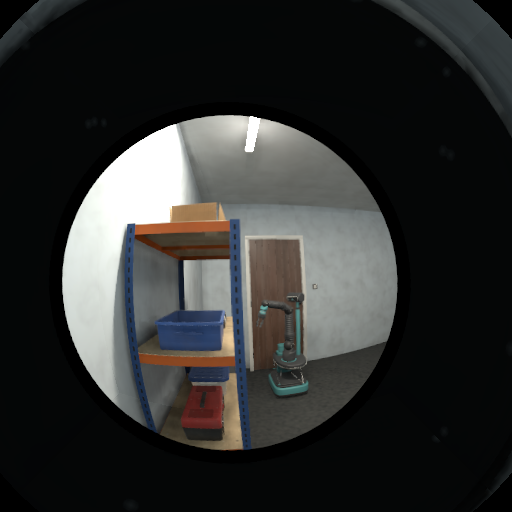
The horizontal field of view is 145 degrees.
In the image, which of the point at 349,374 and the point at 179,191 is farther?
the point at 349,374

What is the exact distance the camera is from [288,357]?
2.064 meters

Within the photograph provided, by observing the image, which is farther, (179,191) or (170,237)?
(179,191)

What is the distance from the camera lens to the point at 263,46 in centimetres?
1.7

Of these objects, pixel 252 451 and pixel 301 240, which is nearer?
pixel 252 451

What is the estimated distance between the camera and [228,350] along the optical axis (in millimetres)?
731

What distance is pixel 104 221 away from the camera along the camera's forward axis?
518 mm

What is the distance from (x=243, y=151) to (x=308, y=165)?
75.1cm

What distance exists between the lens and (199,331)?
720 mm

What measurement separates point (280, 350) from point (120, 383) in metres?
2.107

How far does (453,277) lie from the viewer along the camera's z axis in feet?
0.051

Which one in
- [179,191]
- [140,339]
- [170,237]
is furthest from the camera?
[179,191]

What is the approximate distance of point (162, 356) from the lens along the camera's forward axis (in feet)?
2.076

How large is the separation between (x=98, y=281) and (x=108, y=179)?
33.4 cm

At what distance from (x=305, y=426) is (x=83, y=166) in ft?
6.812

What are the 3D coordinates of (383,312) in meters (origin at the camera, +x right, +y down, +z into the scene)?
(2.443, 1.083, 3.241)

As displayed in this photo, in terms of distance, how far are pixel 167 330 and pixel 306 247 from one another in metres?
2.778

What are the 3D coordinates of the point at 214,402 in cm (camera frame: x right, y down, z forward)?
(-20.9, 73.9, 82.0)

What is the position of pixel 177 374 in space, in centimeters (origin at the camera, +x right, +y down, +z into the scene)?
(-55.7, 84.1, 119.1)

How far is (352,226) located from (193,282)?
2851 mm

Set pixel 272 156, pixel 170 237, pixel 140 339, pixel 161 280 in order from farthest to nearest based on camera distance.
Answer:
pixel 272 156 → pixel 161 280 → pixel 170 237 → pixel 140 339

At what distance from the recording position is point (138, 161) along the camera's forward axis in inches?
28.64

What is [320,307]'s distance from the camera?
121.69 inches
